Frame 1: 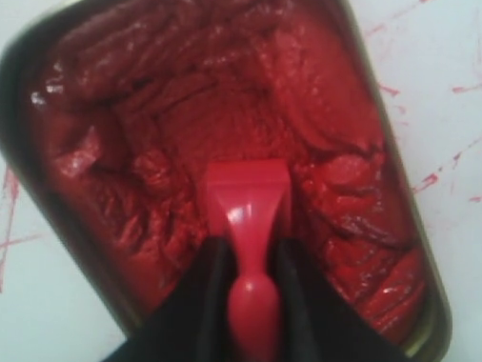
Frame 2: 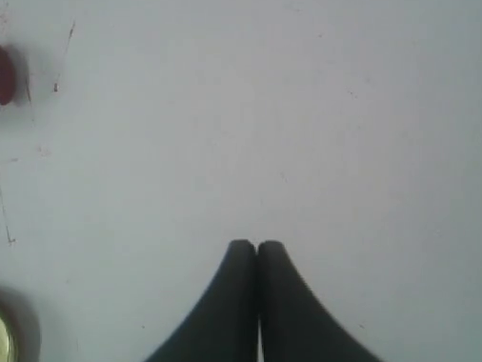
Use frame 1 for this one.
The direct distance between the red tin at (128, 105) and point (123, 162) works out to 0.6 inches.
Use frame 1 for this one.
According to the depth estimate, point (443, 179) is 5.3 inches from the camera.
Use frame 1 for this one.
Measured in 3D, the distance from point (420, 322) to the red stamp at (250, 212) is 2.7 inches.
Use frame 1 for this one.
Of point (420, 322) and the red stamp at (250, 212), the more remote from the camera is point (420, 322).
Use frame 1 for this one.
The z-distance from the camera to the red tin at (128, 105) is 4.7 inches.
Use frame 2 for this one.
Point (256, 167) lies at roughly 8.8 inches from the camera.
